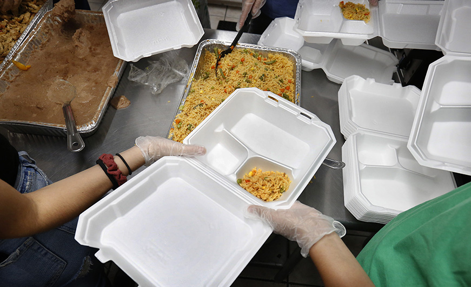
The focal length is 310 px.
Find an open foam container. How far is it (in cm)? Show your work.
Location: (207, 196)
Edges: (116, 263), (315, 116)
Apparent size = sqrt((315 - 116)**2 + (263 - 116)**2) = 247 px
True size ~ 47.1 cm
Depth = focal length * true size / apparent size = 310 * 47.1 / 247 = 59.1 cm
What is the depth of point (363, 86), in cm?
82.1
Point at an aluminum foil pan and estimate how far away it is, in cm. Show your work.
Location: (250, 46)
Edges: (188, 74), (300, 57)
Apparent size = sqrt((300 - 188)**2 + (74 - 57)**2) = 113 px
True size ~ 31.1 cm
Depth = focal length * true size / apparent size = 310 * 31.1 / 113 = 85.3 cm
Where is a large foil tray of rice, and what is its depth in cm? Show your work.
Location: (232, 79)
Edges: (175, 112), (298, 54)
Apparent size = sqrt((298 - 175)**2 + (112 - 54)**2) = 136 px
True size ~ 36.4 cm
Depth = focal length * true size / apparent size = 310 * 36.4 / 136 = 83.0 cm
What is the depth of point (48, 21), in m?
0.874
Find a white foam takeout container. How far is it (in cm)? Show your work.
Location: (383, 151)
Edges: (366, 79), (397, 214)
Apparent size = sqrt((397 - 366)**2 + (214 - 79)**2) = 139 px
True size ~ 32.6 cm
Depth = focal length * true size / apparent size = 310 * 32.6 / 139 = 72.7 cm
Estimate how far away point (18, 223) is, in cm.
46.1
